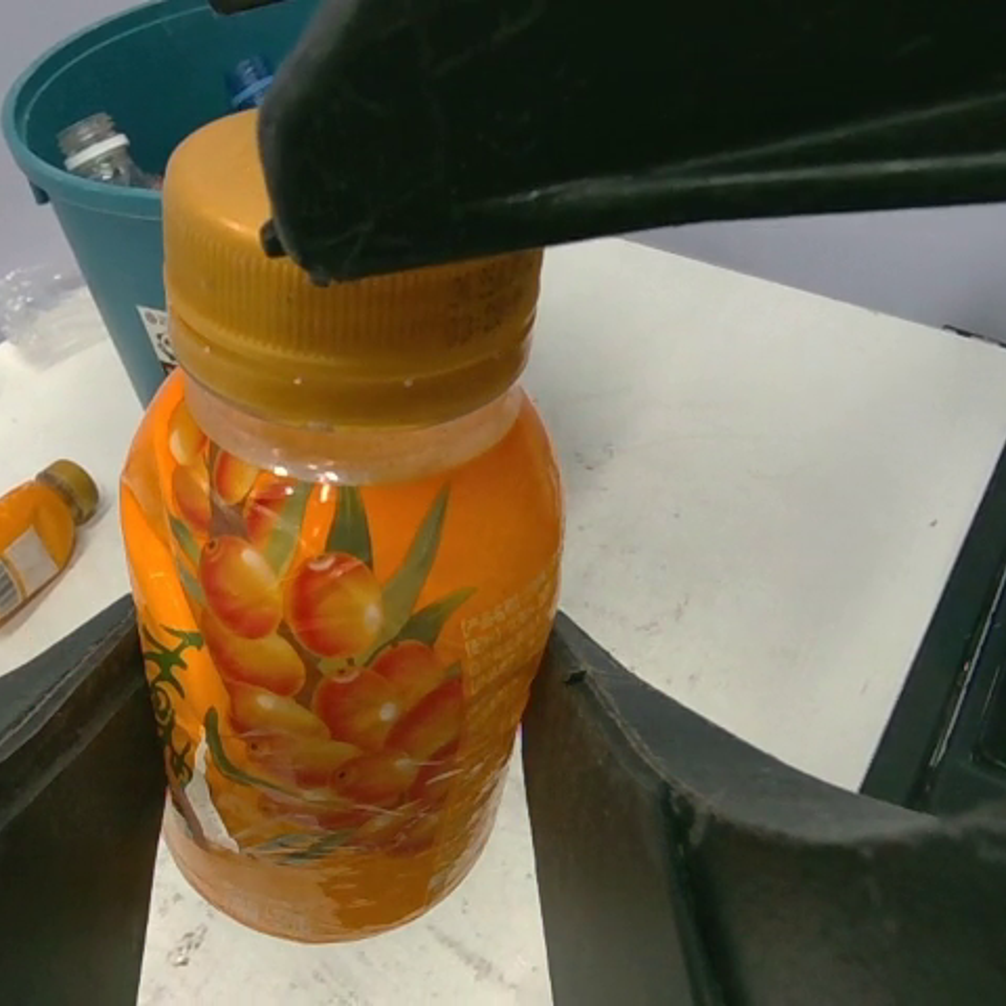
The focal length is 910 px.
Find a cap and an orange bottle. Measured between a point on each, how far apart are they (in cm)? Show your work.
Cap: at (390, 351), depth ≈ 8.2 cm
Orange bottle: at (340, 480), depth ≈ 9.2 cm
Difference across the image ≈ 1.2 cm
Depth difference = 9.2 - 8.2 = 1.0 cm
Straight-line distance = √(difference across the image² + depth difference²) = √(1.2² + 1.0²) = 1.6 cm
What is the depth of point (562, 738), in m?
0.108
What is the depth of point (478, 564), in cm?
9.8
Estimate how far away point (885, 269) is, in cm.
71.8
